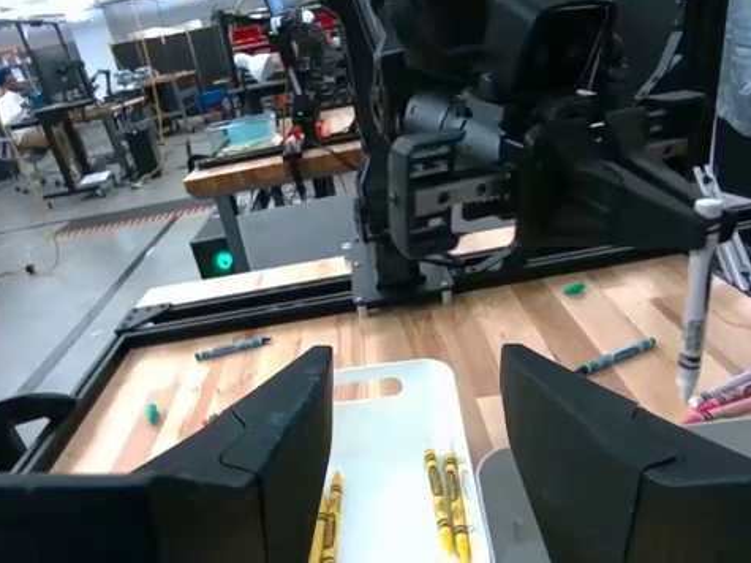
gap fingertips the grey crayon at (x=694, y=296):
153 mm
